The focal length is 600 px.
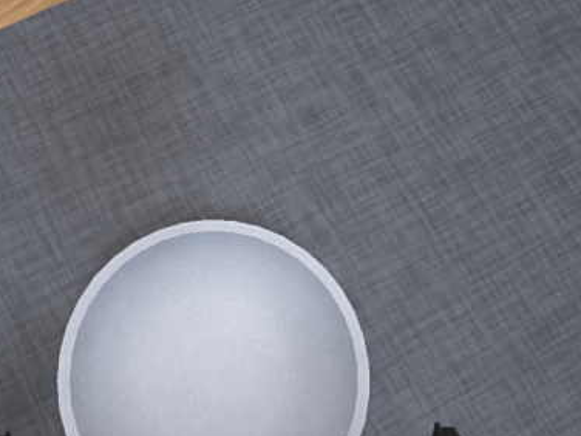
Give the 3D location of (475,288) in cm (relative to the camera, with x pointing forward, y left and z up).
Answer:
(20.0, -5.7, -2.2)

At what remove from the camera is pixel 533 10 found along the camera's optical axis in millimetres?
226

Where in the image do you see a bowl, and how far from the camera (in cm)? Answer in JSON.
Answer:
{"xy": [214, 382], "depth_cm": 17.6}

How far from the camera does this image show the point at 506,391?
0.195 m

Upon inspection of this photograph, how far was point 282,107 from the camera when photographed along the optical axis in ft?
0.663

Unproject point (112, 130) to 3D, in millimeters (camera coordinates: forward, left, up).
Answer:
(191, 58, 29)

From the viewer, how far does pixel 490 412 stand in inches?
7.59

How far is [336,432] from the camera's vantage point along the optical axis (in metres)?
0.163

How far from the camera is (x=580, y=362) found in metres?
0.201

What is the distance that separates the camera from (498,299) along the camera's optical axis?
0.201 metres

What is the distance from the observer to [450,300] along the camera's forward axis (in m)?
0.198

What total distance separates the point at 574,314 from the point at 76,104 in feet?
0.567
